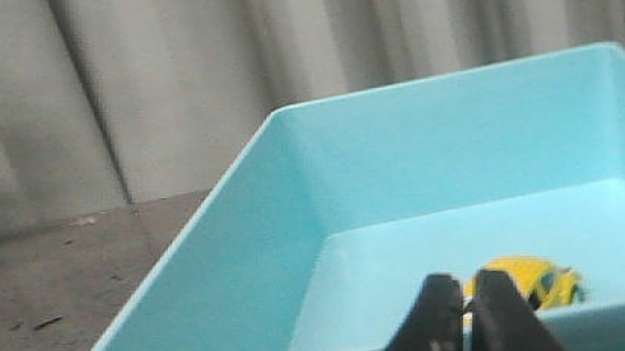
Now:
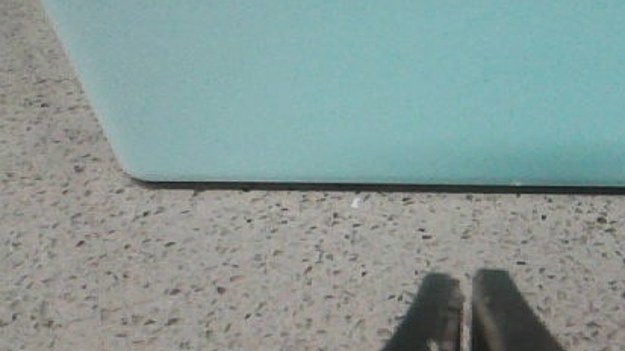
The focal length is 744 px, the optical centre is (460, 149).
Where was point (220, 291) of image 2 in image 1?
out of view
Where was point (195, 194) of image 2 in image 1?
out of view
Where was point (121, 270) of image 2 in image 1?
out of view
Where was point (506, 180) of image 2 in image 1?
out of view
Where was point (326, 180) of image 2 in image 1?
out of view
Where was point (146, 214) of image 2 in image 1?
out of view
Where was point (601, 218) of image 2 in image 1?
out of view
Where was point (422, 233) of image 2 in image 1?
out of view
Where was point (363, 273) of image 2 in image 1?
out of view
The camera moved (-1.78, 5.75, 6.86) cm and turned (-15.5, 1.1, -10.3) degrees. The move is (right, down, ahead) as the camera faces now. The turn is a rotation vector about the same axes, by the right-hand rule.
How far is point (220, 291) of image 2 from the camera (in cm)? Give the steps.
Match in image 1: out of view, so can't triangulate
Depth ≈ 19.6 cm
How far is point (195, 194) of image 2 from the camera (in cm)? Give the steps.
Match in image 1: out of view, so can't triangulate
Depth ≈ 22.7 cm
